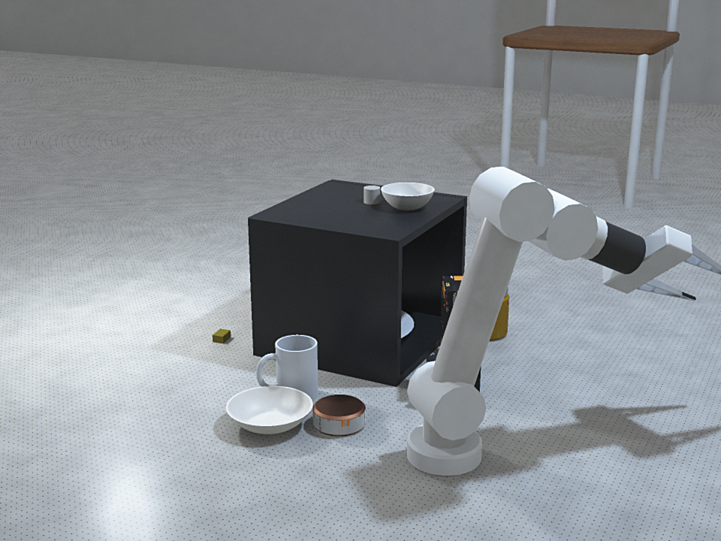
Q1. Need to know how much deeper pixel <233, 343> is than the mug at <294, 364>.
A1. 0.27 m

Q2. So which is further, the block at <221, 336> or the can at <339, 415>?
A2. the block

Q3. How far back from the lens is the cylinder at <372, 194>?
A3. 1.82 m

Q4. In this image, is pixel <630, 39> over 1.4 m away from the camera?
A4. yes

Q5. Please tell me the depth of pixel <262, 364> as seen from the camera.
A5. 1.62 m

